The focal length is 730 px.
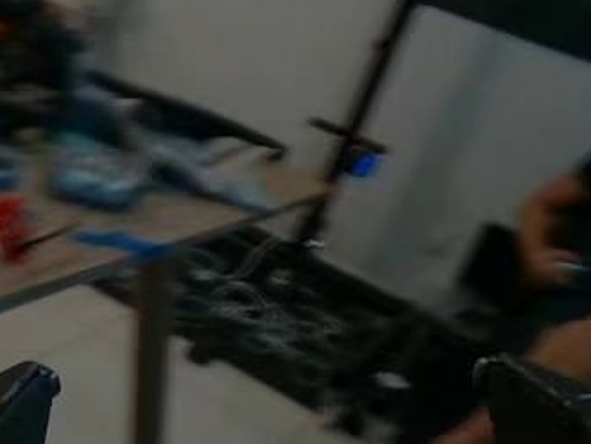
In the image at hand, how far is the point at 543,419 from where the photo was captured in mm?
94

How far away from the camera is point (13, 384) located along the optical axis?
0.095 m

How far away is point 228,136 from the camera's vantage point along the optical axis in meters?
0.794

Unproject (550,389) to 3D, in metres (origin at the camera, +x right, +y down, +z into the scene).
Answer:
(0.032, 0.021, 0.094)

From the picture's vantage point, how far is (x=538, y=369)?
0.348ft

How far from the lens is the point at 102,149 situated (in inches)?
24.00

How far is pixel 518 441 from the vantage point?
99mm

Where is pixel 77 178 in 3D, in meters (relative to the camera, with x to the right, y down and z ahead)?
(-0.162, -0.033, 0.534)

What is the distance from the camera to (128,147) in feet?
2.060

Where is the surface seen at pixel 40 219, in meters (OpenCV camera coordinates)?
(-0.171, -0.002, 0.478)

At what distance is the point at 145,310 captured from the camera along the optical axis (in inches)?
32.47

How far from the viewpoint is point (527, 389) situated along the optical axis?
0.098 meters
